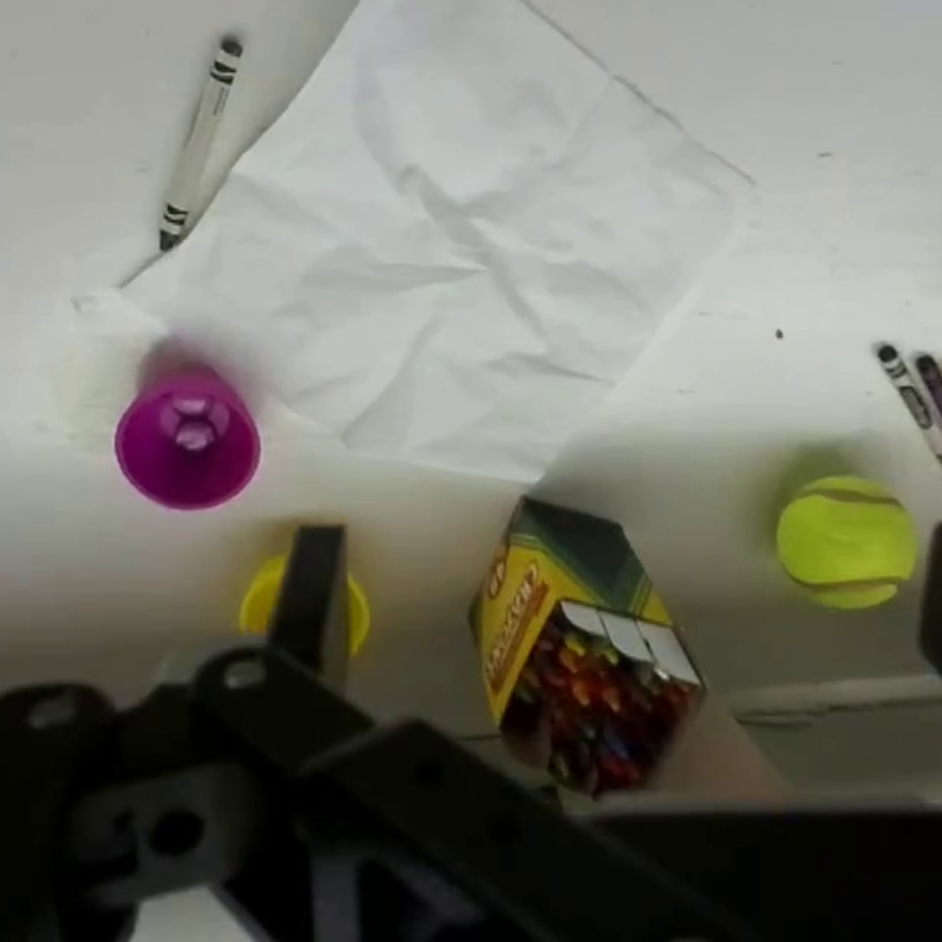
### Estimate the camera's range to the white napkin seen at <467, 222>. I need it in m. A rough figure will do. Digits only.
0.47

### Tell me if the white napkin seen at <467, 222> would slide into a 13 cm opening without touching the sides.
no

